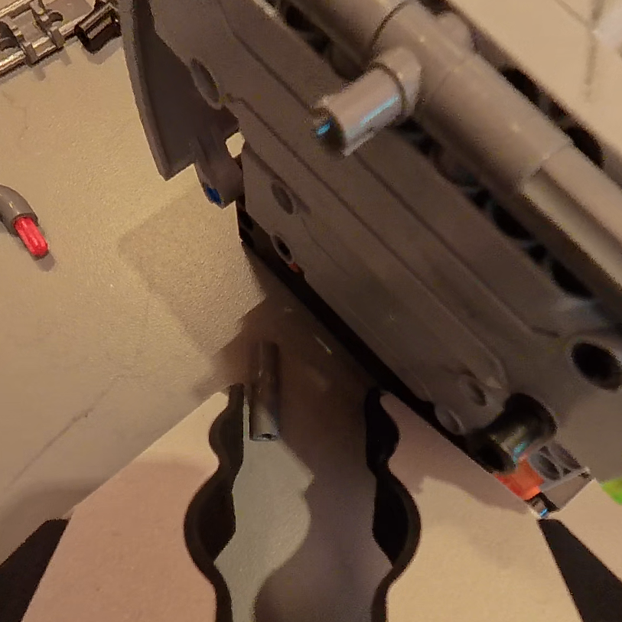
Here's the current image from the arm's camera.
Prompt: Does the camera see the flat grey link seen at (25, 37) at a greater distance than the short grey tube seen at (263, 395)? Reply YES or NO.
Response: YES

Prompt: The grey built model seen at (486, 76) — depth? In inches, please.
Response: 2.4 in

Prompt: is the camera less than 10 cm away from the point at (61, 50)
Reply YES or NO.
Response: NO

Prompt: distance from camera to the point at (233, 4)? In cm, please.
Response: 8.1 cm

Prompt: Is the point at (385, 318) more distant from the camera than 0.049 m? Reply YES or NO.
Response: YES

